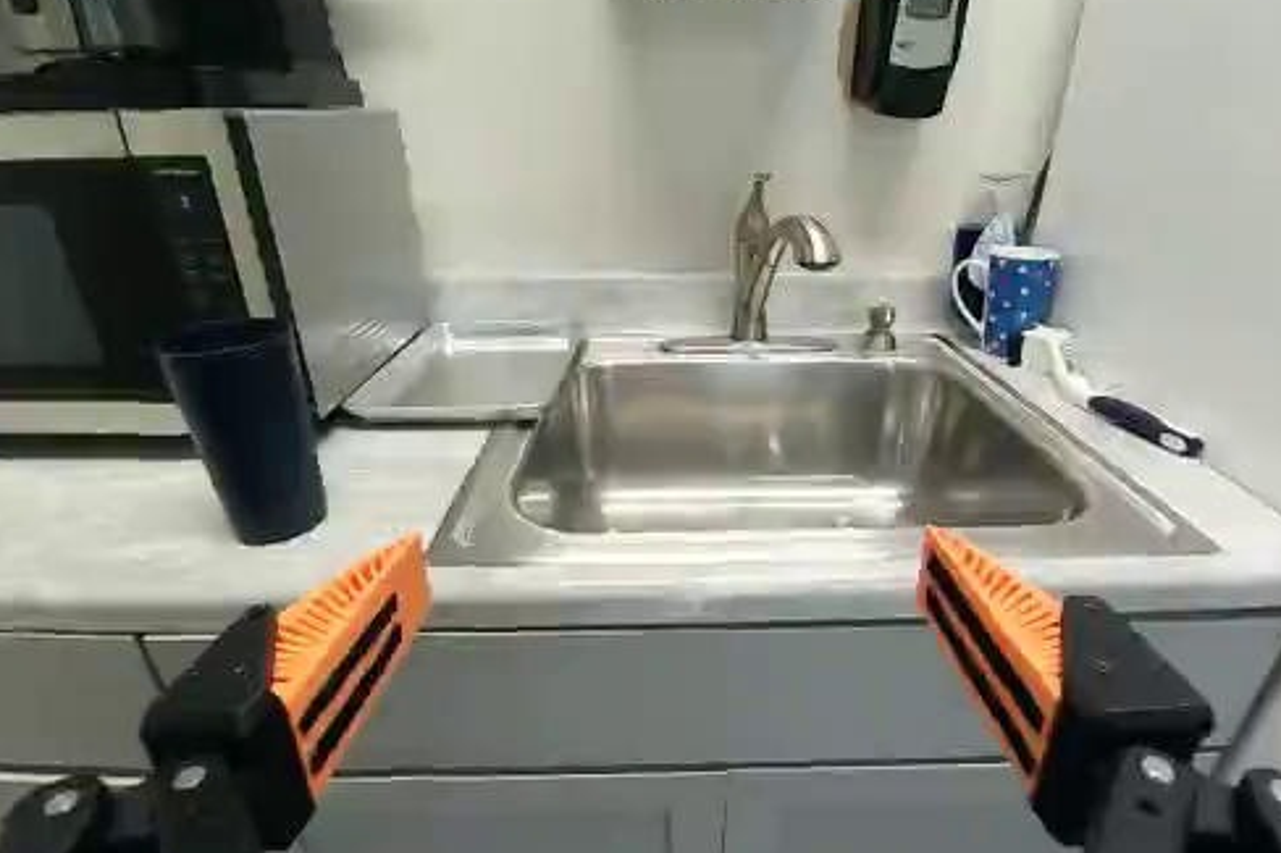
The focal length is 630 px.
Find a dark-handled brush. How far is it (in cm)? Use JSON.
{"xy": [1143, 423], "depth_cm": 65.9}
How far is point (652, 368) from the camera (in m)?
0.89
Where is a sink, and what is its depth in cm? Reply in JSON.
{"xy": [799, 450], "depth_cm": 92.3}
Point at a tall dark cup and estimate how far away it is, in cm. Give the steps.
Pixel: (245, 429)
Endpoints: (216, 320), (289, 540)
Apparent span = √((289 - 216)² + (540 - 320)²) = 232 px
Physical span ≈ 18.7 cm
Distance from the camera = focal length · physical span / apparent span = 630 · 18.7 / 232 = 50.8 cm
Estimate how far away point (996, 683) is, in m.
0.14
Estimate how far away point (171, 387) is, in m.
0.45
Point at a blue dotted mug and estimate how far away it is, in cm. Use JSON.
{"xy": [1011, 300], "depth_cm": 84.5}
